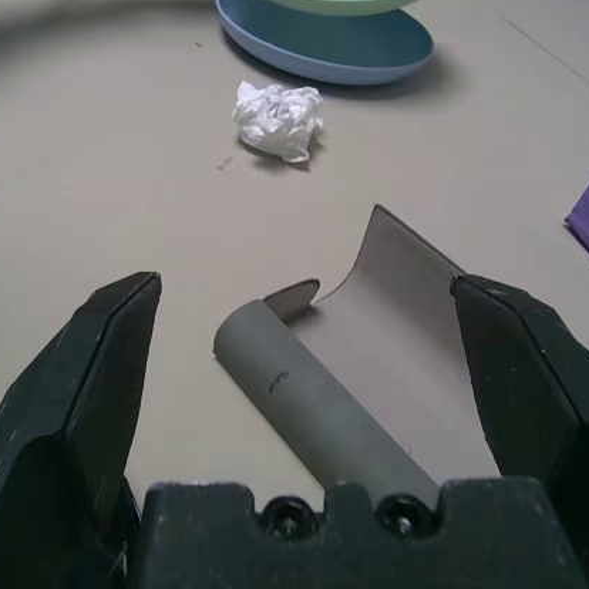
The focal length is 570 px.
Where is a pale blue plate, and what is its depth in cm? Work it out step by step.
Pixel: (325, 41)
Opposite edges: (221, 20), (427, 58)
Size in the image = √((427 − 221)² + (58 − 20)²) = 209 px
Physical size ≈ 16.9 cm
Depth = focal length × physical size / size in the image = 570 × 16.9 / 209 = 46.1 cm
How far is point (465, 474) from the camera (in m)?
0.21
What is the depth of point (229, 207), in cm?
30.8
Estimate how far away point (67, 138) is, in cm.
32.6
